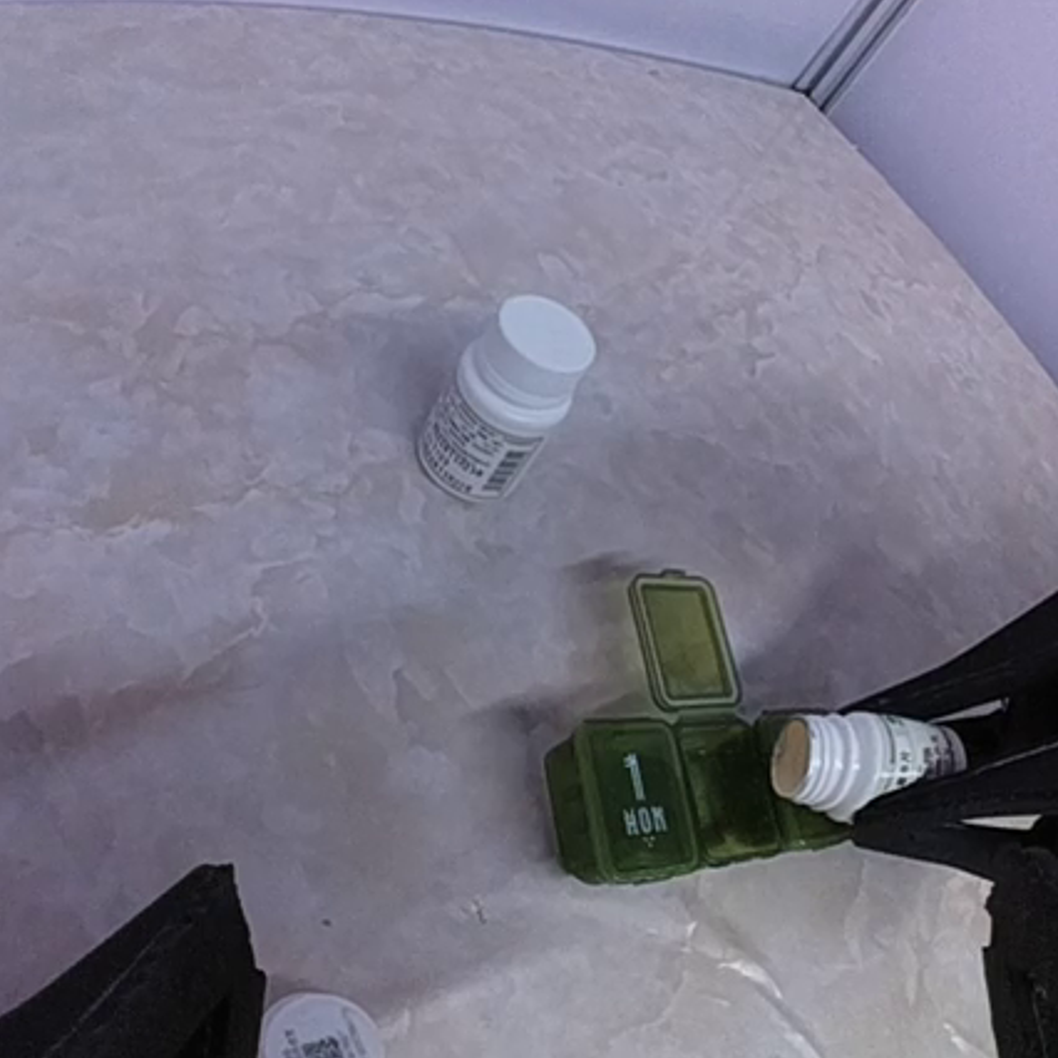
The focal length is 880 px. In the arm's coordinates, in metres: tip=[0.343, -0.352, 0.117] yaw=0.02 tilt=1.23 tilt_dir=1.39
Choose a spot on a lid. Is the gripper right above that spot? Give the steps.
Lid: pixel (686, 649)
Going straight down, the gripper lands at: (384, 1003)
Gap right in the picture ≈ 0.069 m
Gap up in the picture ≈ 0.100 m
Picture right, in the arm's axes = (cos(yaw), sin(yaw)) = (cos(0.02), sin(0.02)) = (1.000, 0.020)
Picture up, in the arm's axes = (-sin(yaw), cos(yaw)) = (-0.020, 1.000)
Move = gap right × picture right + gap up × picture up = 0.069 × (1.000, 0.020) + 0.100 × (-0.020, 1.000) = (0.067, 0.101) m
New position = tip + move = (0.343, -0.352) + (0.067, 0.101) = (0.410, -0.251) m
Length of the move = √(0.067² + 0.101²) = 0.121 m
Lined up (within 0.02 m)? 0.121 ≥ 0.02, so no
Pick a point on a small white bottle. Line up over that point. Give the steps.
Small white bottle: pixel (510, 393)
Going straight down, the gripper lands at: (384, 1003)
Gap right in the picture ≈ 0.002 m
Gap up in the picture ≈ 0.145 m
Picture right, in the arm's axes = (cos(yaw), sin(yaw)) = (cos(0.02), sin(0.02)) = (1.000, 0.020)
Picture up, in the arm's axes = (-sin(yaw), cos(yaw)) = (-0.020, 1.000)
Move = gap right × picture right + gap up × picture up = 0.002 × (1.000, 0.020) + 0.145 × (-0.020, 1.000) = (-0.001, 0.145) m
New position = tip + move = (0.343, -0.352) + (-0.001, 0.145) = (0.342, -0.207) m
Length of the move = √((-0.001)² + 0.145²) = 0.145 m
Already lined up (within 0.02 m)? 0.145 ≥ 0.02, so no
